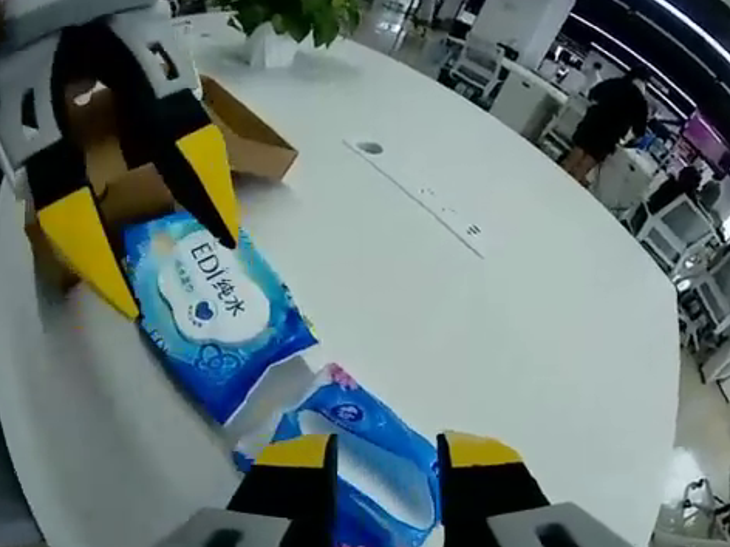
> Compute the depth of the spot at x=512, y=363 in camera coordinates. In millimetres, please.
Somewhere near 307 mm.
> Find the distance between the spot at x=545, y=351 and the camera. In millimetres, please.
It's roughly 330 mm from the lens.
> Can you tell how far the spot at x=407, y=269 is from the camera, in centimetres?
Close to 35.2 cm.
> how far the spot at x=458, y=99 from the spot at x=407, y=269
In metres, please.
About 0.776 m, straight-line.
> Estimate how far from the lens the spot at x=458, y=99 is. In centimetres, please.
Maybe 86.7 cm.
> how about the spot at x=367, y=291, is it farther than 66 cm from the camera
no
